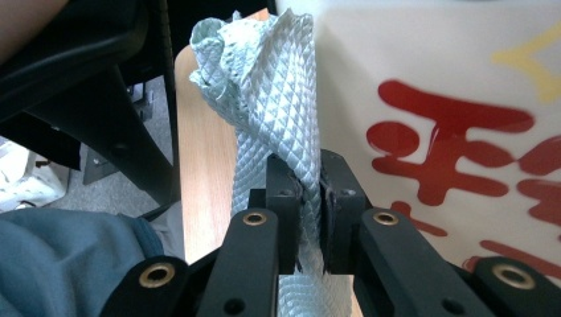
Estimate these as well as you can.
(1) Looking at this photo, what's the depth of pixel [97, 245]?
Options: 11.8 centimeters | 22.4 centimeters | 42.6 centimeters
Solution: 22.4 centimeters
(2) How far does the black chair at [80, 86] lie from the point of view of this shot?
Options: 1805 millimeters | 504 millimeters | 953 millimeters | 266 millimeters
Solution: 266 millimeters
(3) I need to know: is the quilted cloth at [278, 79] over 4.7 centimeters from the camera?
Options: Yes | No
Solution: Yes
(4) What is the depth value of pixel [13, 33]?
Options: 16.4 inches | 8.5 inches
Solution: 8.5 inches
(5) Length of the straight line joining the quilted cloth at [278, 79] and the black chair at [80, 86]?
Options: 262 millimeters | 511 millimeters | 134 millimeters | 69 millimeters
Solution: 262 millimeters
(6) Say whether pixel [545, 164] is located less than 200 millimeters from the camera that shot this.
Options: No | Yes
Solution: Yes
